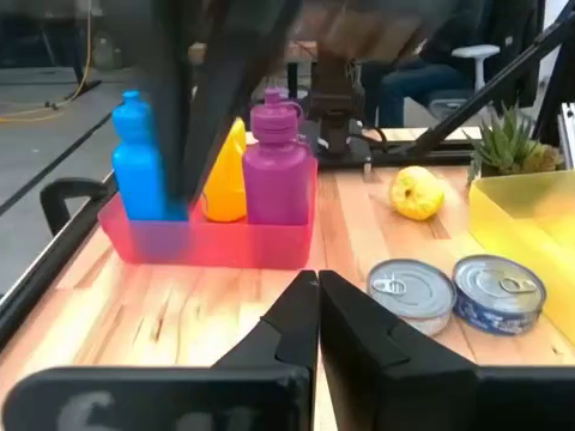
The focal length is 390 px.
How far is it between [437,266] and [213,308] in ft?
0.864

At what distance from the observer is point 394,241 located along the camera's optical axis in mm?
502

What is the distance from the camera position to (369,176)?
25.80 inches

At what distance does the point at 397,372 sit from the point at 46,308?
46.0 cm

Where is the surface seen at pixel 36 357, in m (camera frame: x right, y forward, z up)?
(-0.237, 0.360, -0.134)

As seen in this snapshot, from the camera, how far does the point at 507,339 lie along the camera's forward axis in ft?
1.198

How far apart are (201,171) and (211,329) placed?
10.43 inches

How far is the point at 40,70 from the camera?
439.0 cm

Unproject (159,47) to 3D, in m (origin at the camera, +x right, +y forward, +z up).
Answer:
(-0.047, 0.142, 0.062)

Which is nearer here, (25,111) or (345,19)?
(345,19)

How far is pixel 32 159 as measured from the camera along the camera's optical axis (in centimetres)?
278.6

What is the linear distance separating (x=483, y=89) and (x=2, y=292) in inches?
74.08

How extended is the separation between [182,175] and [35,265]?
0.394 meters

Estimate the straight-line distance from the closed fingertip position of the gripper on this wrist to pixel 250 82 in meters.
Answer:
0.092

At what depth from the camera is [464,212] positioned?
553 millimetres

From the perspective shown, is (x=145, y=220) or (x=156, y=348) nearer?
(x=156, y=348)

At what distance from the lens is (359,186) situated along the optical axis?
0.627 meters

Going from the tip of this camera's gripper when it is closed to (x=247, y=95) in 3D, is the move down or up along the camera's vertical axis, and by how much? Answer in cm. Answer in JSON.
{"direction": "up", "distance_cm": 7.0}

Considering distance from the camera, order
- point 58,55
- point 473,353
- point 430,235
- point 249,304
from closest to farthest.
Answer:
point 473,353 < point 249,304 < point 430,235 < point 58,55

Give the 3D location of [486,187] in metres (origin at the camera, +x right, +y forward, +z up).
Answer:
(0.256, 0.496, 0.036)

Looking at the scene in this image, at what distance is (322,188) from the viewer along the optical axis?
0.623 meters

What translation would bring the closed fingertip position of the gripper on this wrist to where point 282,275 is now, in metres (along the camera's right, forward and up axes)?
(-0.016, 0.342, -0.050)

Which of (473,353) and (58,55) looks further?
(58,55)

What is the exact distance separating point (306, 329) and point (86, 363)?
0.361m

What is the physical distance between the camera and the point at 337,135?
66.2 centimetres

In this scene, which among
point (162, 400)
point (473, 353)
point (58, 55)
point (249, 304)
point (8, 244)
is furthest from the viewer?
point (58, 55)

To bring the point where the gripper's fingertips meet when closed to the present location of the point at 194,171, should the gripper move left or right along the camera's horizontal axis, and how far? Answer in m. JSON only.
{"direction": "left", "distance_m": 0.048}
